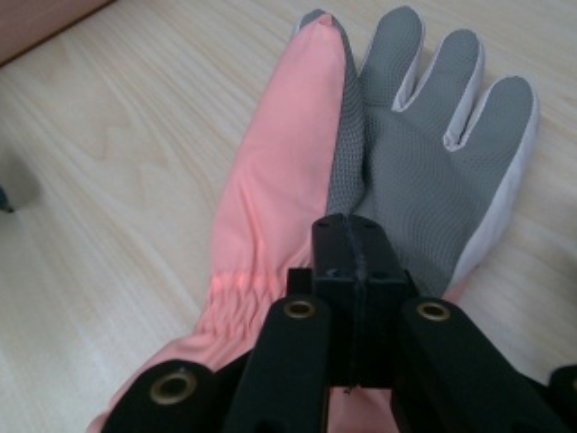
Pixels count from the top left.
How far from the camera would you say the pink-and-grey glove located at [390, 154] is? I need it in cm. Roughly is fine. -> 15 cm, roughly.
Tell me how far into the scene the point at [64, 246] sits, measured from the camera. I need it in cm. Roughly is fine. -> That's 19 cm.
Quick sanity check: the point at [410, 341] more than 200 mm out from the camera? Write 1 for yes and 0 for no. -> 0
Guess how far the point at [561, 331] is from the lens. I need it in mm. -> The camera is 139 mm from the point at [561, 331].
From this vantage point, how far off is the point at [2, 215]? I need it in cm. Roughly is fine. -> Somewhere near 20 cm.
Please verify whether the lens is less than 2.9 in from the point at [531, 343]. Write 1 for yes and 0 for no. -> 0
